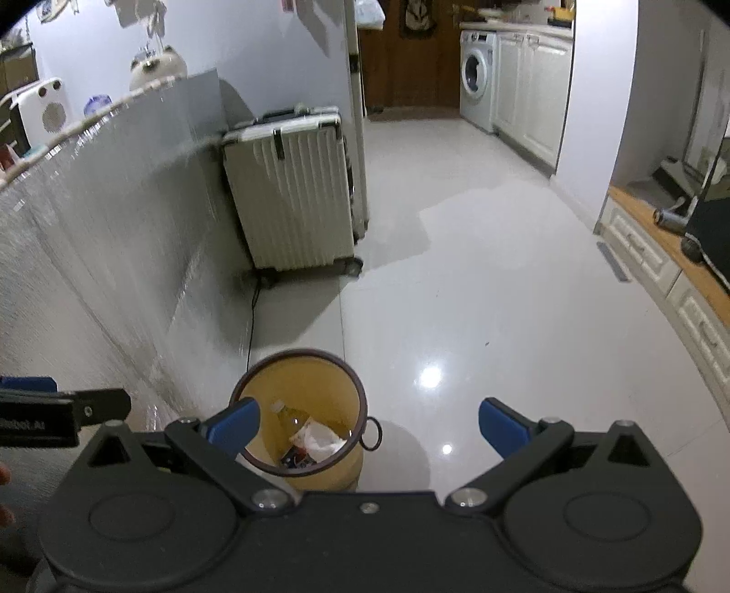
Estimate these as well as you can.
camera depth of point (486, 389) = 843 millimeters.
camera depth of point (456, 200) = 1501 millimeters.
camera depth of the paper @ (322, 438) = 655 millimeters.
camera depth of point (408, 107) = 2732 millimeters.
